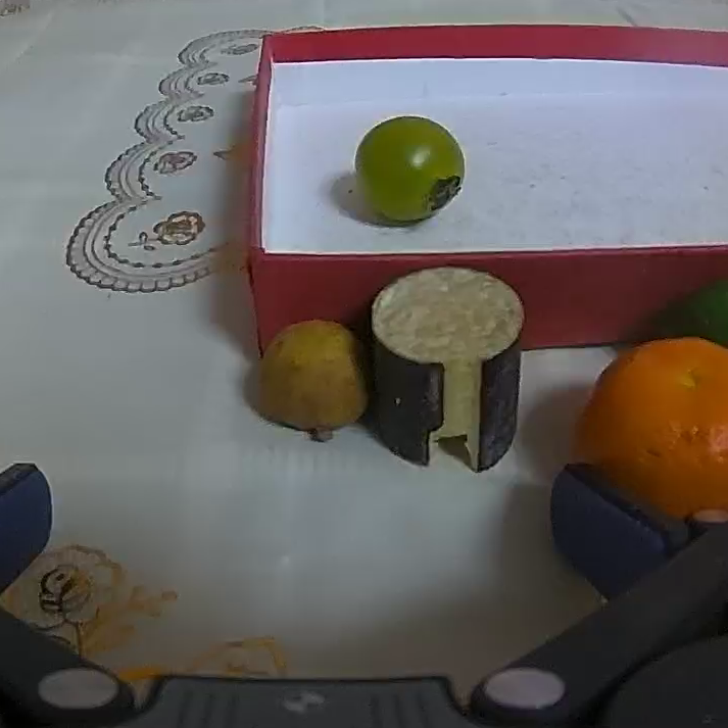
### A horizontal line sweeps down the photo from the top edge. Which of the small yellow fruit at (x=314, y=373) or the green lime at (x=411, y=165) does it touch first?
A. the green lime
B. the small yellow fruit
A

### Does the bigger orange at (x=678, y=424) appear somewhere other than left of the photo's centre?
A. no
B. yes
B

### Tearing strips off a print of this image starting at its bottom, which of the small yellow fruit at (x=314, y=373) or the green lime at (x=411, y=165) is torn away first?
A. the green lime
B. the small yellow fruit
B

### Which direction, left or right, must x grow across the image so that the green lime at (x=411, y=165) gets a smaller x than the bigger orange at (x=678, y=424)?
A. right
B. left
A

